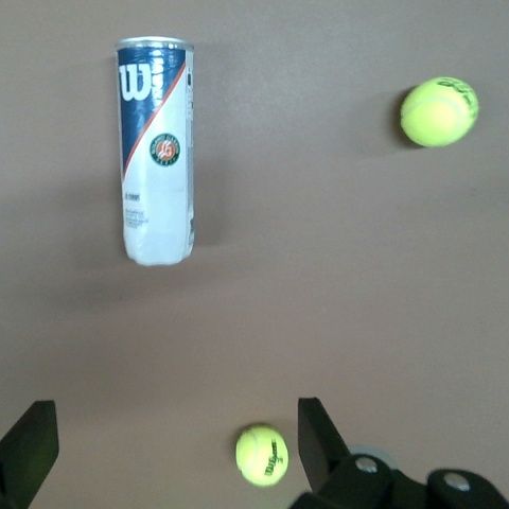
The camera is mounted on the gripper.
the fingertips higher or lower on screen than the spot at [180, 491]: higher
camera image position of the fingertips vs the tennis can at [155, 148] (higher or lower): lower
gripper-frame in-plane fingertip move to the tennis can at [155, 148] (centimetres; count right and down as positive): [-3, -13]
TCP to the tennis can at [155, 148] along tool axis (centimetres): 23
